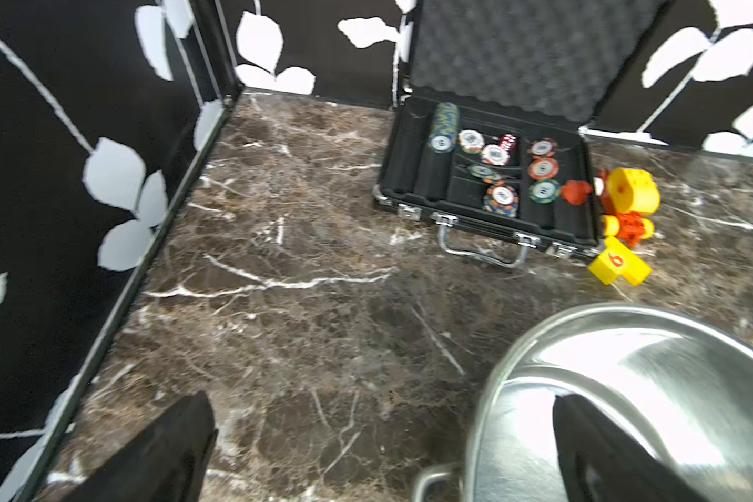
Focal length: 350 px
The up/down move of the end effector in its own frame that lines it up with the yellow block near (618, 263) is 0.16 metres down.
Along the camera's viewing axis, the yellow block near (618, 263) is 0.43 metres out.
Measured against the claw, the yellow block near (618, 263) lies right.
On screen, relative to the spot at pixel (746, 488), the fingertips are higher.
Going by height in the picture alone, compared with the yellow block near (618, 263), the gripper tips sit lower.
